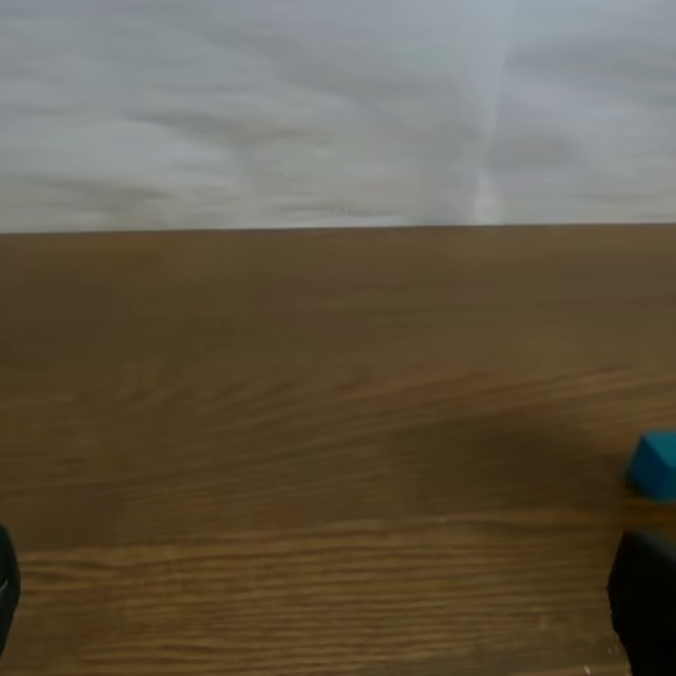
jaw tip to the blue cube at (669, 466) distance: 28.8 cm.
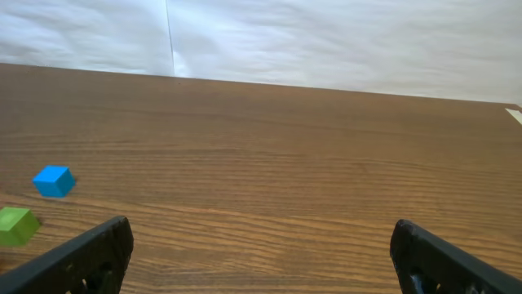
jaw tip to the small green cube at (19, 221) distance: 28.8 cm.
